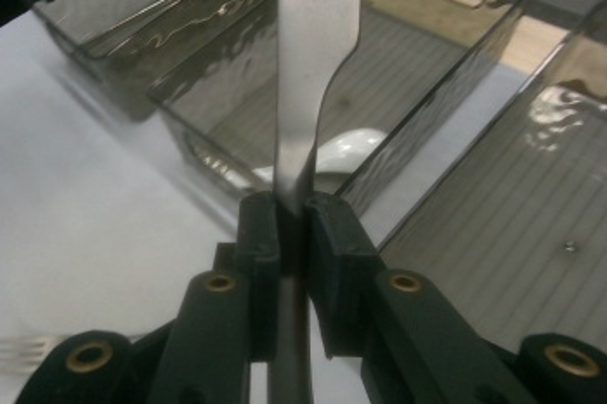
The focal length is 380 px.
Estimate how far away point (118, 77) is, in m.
0.306
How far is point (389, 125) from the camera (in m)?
0.306
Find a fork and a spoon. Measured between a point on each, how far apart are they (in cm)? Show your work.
Fork: pixel (2, 356), depth ≈ 25.8 cm
Spoon: pixel (349, 148), depth ≈ 27.9 cm
Offset across the image ≈ 28.4 cm
Depth offset = 27.9 - 25.8 = 2.1 cm
Distance = √(offset across the image² + depth offset²) = √(28.4² + 2.1²) = 28.5 cm
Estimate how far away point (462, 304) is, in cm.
23.2
